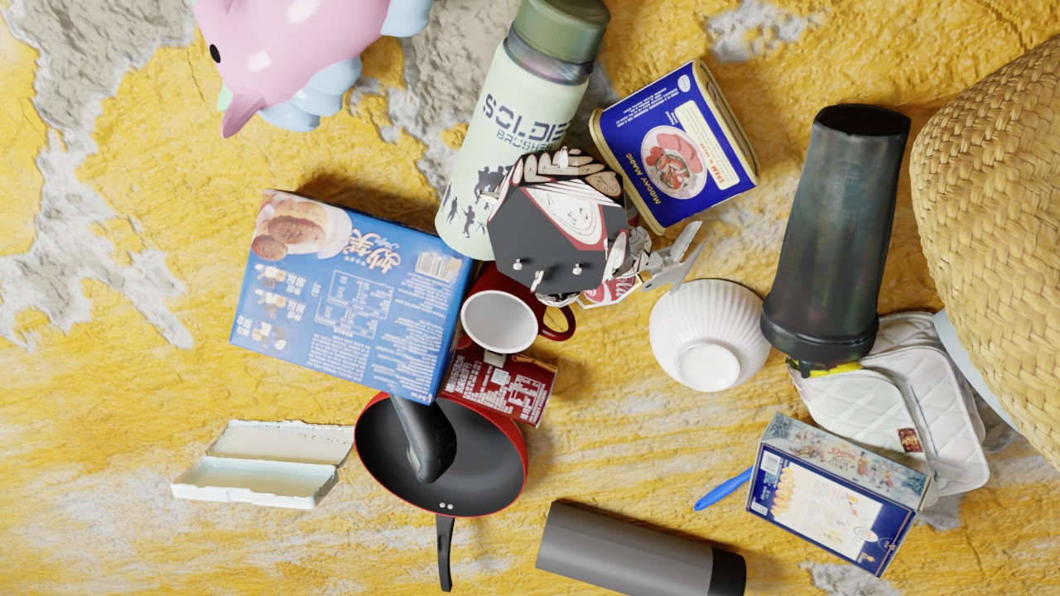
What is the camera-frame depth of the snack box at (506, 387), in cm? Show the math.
Edges: (451, 364), (549, 398)
Actual span across the line of sight ≈ 10.9 cm
Apparent span = √((549 − 451)² + (398 − 364)²) = 104 px
Focal length ≈ 760 px
Depth = focal length × actual span ÷ apparent span = 760 × 10.9 ÷ 104 = 79.7 cm
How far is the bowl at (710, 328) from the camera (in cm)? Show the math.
Edges: (650, 344), (770, 345)
Actual span across the line of sight ≈ 11.3 cm
Apparent span = √((770 − 650)² + (345 − 344)²) = 120 px
Depth = focal length × actual span ÷ apparent span = 760 × 11.3 ÷ 120 = 71.6 cm
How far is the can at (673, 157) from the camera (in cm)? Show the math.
Edges: (644, 86), (707, 209)
Actual span across the line of sight ≈ 11.0 cm
Apparent span = √((707 − 644)² + (209 − 86)²) = 138 px
Depth = focal length × actual span ÷ apparent span = 760 × 11.0 ÷ 138 = 60.6 cm
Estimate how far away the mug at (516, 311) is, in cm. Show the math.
Edges: (474, 282), (569, 338)
Actual span across the line of sight ≈ 10.5 cm
Apparent span = √((569 − 474)² + (338 − 282)²) = 110 px
Depth = focal length × actual span ÷ apparent span = 760 × 10.5 ÷ 110 = 72.5 cm
